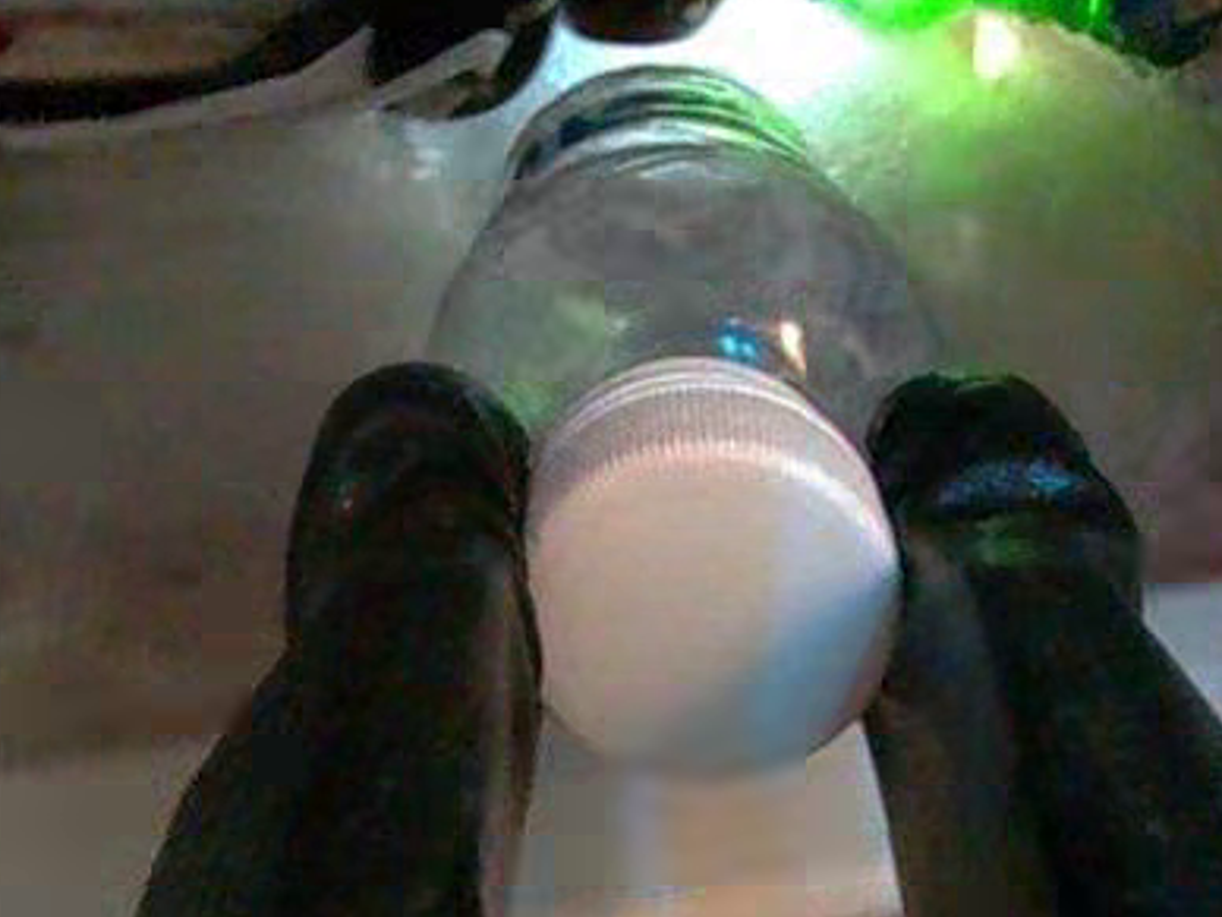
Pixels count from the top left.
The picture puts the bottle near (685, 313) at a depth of 4.9 inches.
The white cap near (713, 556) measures 0.9 inches across.
